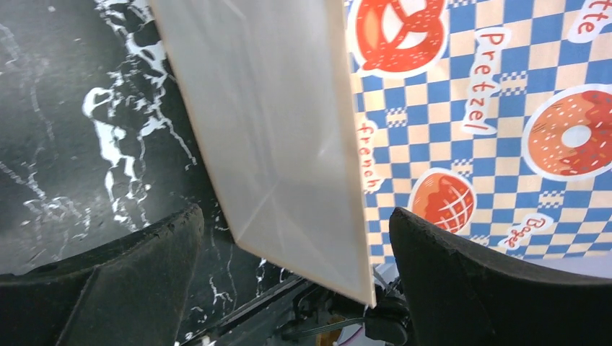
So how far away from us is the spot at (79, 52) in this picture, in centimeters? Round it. 19 centimeters
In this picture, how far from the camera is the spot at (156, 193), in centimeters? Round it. 24 centimeters
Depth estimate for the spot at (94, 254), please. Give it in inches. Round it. 3 inches
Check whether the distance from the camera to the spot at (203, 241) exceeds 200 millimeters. yes
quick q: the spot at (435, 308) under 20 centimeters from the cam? yes
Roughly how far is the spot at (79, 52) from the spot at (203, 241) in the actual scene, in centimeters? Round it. 17 centimeters
